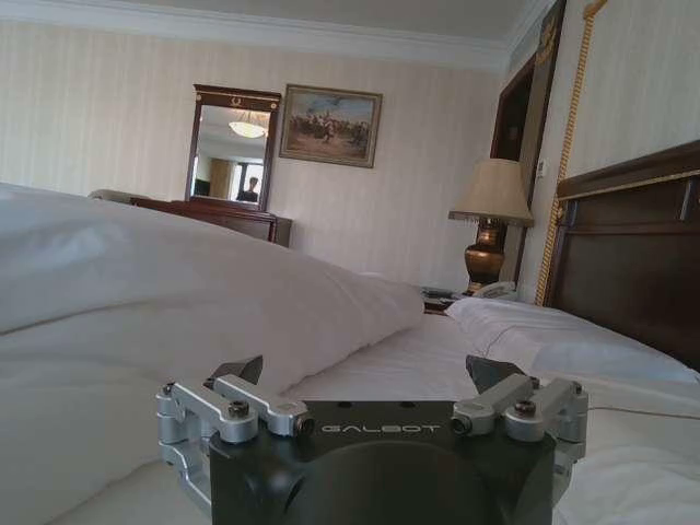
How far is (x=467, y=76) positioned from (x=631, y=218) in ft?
8.415

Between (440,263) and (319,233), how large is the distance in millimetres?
1029

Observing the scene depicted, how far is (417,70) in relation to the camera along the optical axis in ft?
11.322

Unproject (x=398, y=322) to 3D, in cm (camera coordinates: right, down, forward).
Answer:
(13.9, 14.6, 110.0)

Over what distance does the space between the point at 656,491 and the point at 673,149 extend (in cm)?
101.5

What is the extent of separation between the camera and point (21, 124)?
3.776 meters

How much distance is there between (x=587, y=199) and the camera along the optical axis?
155.4 centimetres

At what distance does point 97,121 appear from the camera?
12.200 ft

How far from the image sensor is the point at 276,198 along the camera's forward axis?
363.1cm

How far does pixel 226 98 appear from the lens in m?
3.532

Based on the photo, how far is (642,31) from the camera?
4.725 ft

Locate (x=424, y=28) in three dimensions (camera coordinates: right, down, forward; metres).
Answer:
(0.626, -1.834, 3.304)

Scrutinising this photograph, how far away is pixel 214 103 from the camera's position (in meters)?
3.561

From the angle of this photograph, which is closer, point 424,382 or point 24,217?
point 24,217

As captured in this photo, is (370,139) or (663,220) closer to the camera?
(663,220)

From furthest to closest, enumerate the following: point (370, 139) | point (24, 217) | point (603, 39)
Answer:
1. point (370, 139)
2. point (603, 39)
3. point (24, 217)

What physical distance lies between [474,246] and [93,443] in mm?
2113

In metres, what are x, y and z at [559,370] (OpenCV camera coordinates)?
(0.468, 0.229, 0.926)

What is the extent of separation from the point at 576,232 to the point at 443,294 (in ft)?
2.373

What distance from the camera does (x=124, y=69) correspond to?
3.663 meters

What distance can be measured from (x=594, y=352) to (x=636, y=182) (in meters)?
0.598

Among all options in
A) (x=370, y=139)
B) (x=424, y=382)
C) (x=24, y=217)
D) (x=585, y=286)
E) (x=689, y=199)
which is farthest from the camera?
(x=370, y=139)

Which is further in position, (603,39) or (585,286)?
(603,39)
